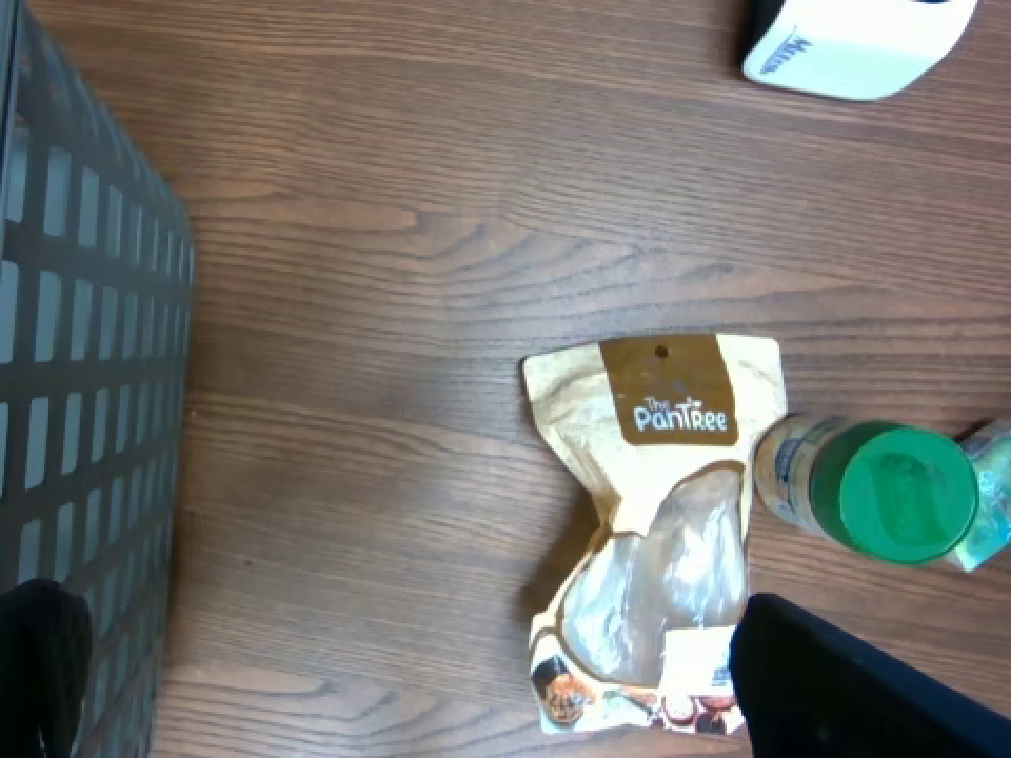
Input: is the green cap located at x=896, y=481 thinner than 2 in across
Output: No.
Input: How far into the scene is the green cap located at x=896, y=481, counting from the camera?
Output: 0.320 m.
